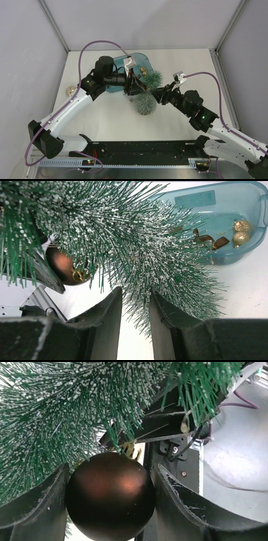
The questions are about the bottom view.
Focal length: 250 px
What's the bauble located at [110, 497]'s width?
Options: 3.0 cm | 4.5 cm
4.5 cm
